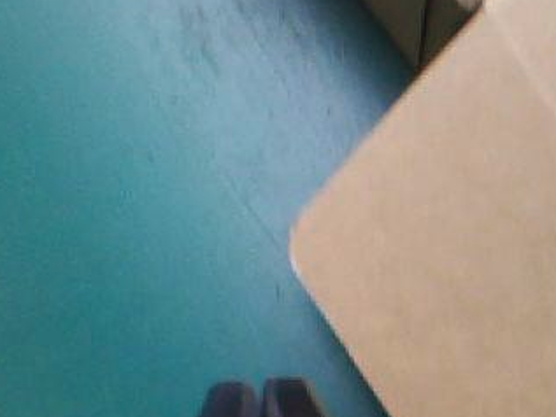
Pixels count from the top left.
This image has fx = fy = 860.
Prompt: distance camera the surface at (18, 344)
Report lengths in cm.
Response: 36.3 centimetres

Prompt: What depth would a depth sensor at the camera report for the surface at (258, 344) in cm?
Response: 35.3 centimetres

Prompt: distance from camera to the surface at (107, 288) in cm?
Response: 36.6 centimetres

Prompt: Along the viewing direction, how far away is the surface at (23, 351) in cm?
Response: 36.2 centimetres

